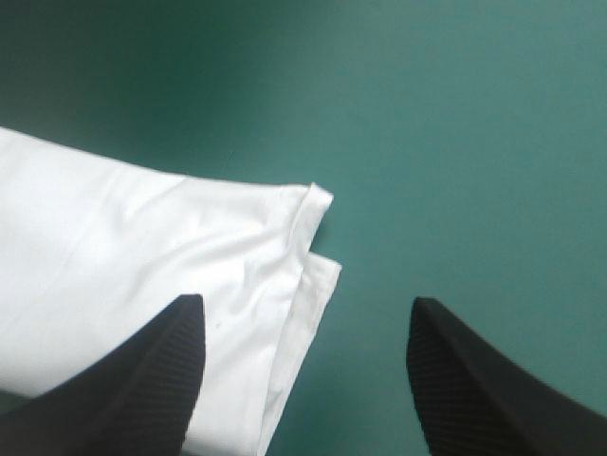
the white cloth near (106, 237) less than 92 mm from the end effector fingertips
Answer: no
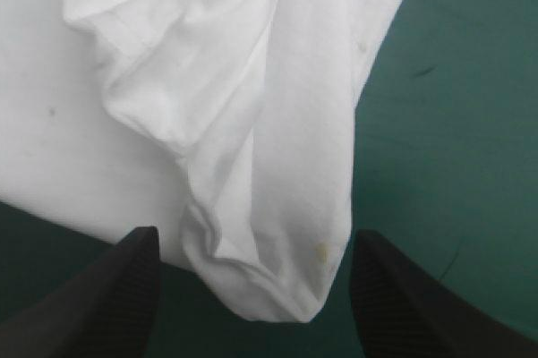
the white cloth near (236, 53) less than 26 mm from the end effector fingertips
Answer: no
